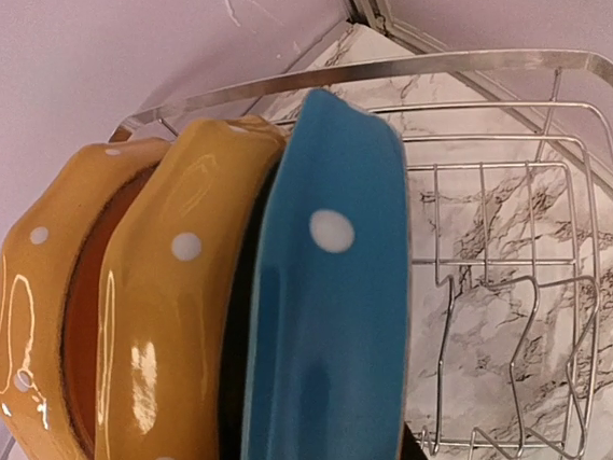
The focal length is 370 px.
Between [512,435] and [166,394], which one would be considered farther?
[512,435]

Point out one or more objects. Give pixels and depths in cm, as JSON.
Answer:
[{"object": "blue plate", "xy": [332, 304], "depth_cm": 6.0}]

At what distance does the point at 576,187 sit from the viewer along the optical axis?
208 mm

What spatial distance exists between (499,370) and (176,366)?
21.0 centimetres

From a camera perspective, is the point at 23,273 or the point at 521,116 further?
the point at 521,116

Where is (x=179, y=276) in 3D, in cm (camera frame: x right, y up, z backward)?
(-2.6, -0.9, -7.2)

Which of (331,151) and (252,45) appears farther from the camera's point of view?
(252,45)

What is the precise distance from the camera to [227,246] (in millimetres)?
75

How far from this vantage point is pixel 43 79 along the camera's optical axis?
0.202 m

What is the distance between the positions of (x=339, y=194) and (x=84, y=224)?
0.078 meters

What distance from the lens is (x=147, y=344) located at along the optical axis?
2.67 inches

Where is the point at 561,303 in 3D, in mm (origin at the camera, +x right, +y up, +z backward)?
(164, -47, -197)

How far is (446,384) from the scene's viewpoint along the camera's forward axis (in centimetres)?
21.5

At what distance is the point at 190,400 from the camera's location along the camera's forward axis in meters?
0.067

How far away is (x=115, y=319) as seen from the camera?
2.68 inches

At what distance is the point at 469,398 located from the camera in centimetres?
20.6
